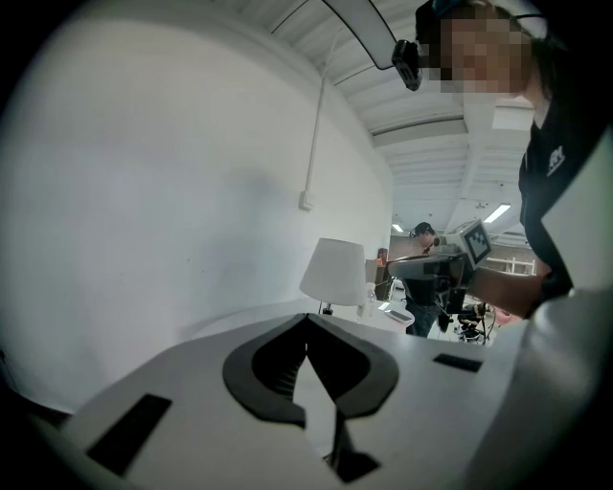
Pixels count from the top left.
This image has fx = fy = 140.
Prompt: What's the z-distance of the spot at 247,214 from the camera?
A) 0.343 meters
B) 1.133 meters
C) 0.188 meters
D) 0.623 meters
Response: D) 0.623 meters

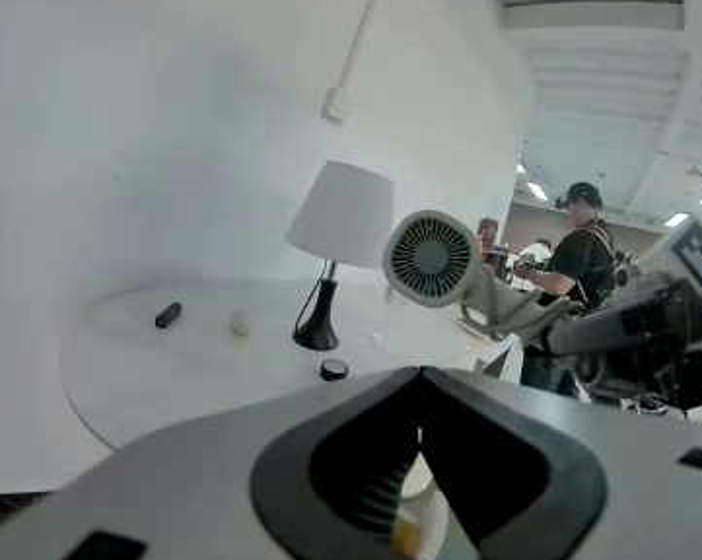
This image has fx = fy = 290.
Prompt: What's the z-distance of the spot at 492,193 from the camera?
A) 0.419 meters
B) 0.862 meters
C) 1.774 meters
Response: C) 1.774 meters

